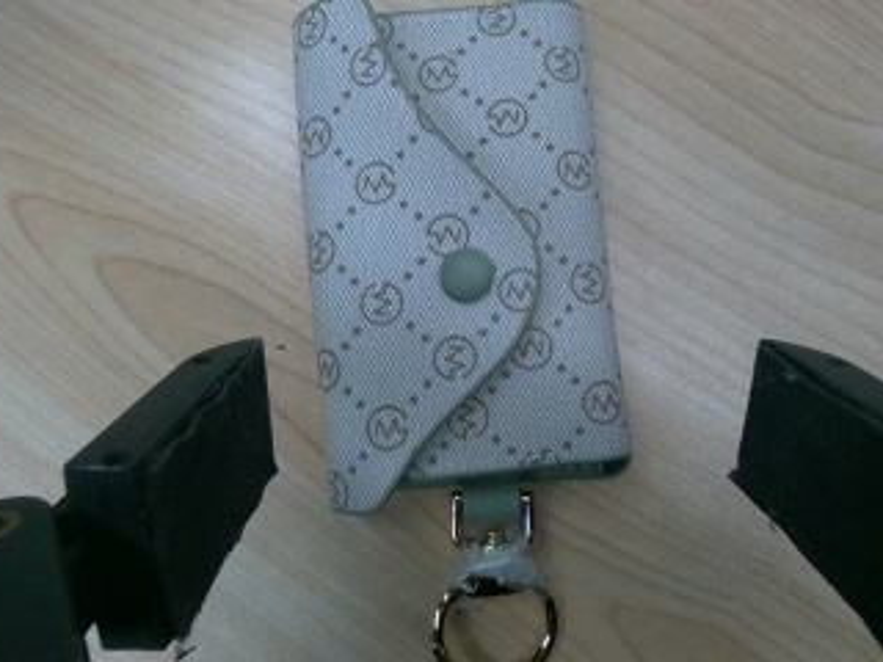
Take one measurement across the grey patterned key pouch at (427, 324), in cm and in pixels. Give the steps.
Physical size ≈ 6.0 cm
Edge pixels: (318, 336), (609, 306)
Apparent size = √((609 − 318)² + (336 − 306)²) = 293 px
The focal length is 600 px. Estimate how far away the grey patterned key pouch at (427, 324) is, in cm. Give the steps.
Distance = focal length × physical size ÷ apparent size = 600 × 6.0 ÷ 293 = 12.3 cm
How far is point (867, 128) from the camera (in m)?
0.14
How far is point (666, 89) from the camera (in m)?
0.14
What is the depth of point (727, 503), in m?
0.14
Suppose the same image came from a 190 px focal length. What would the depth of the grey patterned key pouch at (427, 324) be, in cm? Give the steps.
Distance = focal length × physical size ÷ apparent size = 190 × 6.0 ÷ 293 = 3.9 cm
